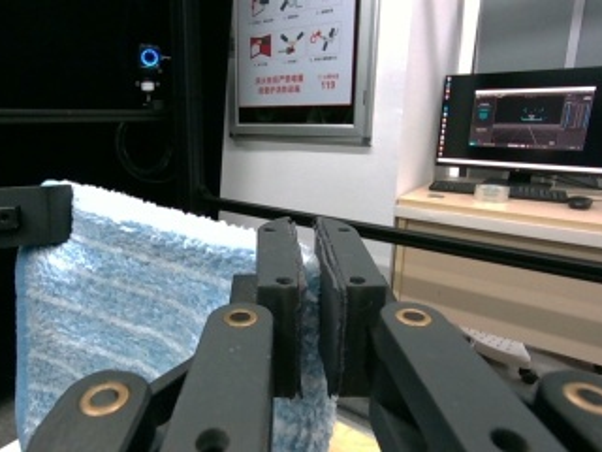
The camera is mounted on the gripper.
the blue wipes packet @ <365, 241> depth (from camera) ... blue wipes packet not found
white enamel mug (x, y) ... no white enamel mug visible
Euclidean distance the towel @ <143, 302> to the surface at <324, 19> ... 146 cm
